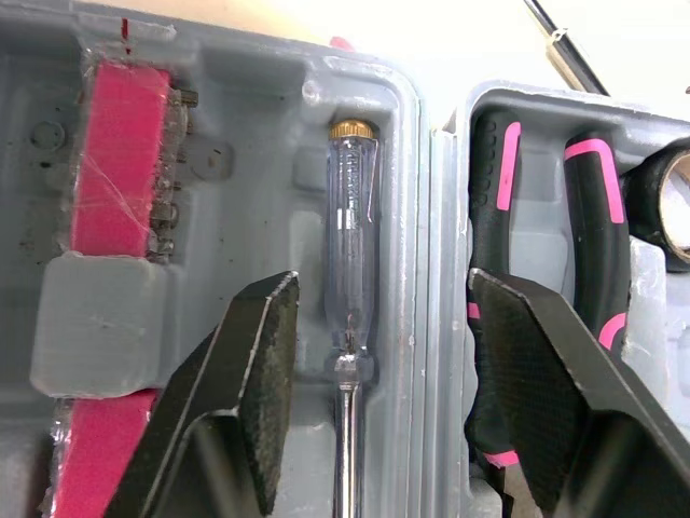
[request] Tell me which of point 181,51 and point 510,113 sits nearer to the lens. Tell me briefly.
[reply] Point 181,51 is closer.
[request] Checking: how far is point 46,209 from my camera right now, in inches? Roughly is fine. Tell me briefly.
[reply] Looks like 4 inches.
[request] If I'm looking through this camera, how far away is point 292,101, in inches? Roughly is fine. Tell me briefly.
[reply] Approximately 4 inches.
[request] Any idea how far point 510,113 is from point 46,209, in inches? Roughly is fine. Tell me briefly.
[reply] Straight line: 5 inches.
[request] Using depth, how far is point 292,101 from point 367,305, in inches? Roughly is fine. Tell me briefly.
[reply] About 2 inches, straight-line.
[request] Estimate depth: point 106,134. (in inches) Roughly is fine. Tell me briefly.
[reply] 4 inches.
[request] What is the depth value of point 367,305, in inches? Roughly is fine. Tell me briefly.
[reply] Somewhere near 4 inches.
